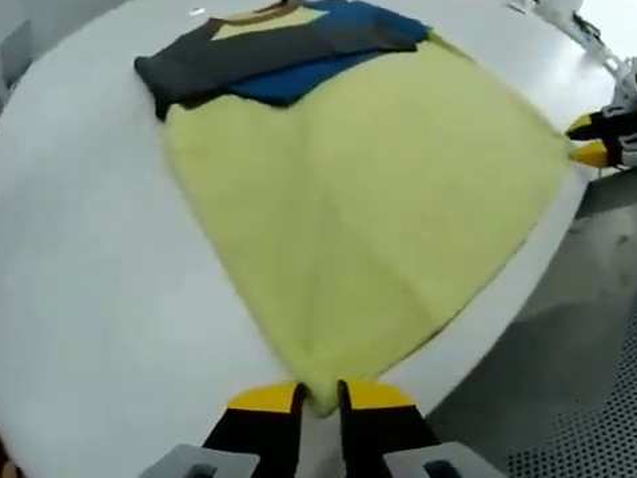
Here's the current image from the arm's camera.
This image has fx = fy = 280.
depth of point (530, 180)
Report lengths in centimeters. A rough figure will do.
Estimated at 19 centimeters.
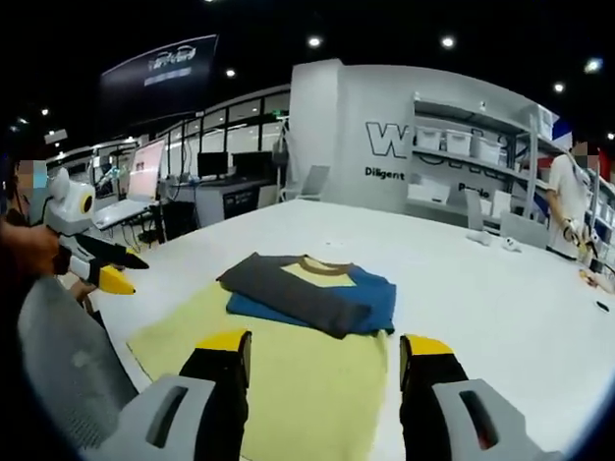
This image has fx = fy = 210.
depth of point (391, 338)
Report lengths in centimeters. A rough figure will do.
Estimated at 27 centimeters.
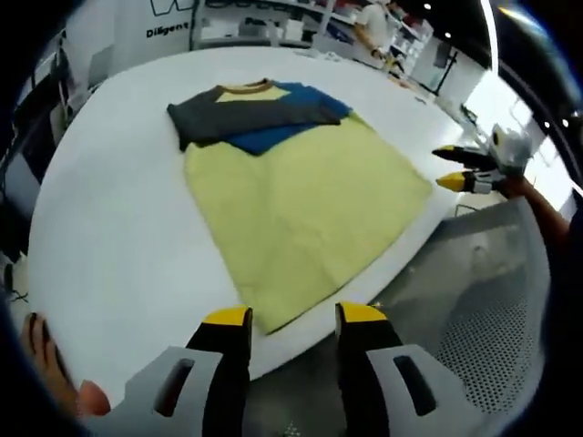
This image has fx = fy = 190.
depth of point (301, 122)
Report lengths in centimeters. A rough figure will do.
Estimated at 30 centimeters.
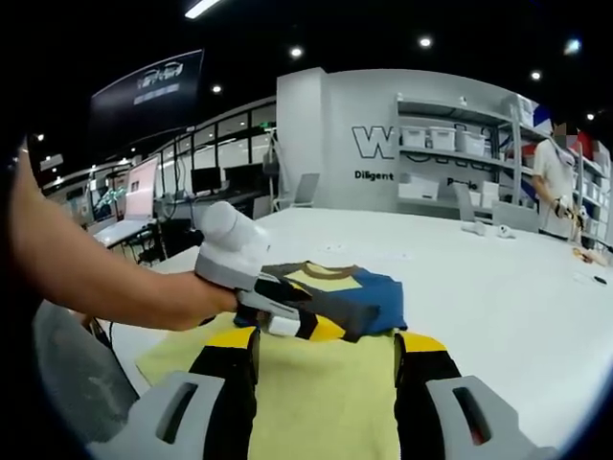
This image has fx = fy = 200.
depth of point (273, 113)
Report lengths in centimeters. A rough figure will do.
Estimated at 320 centimeters.
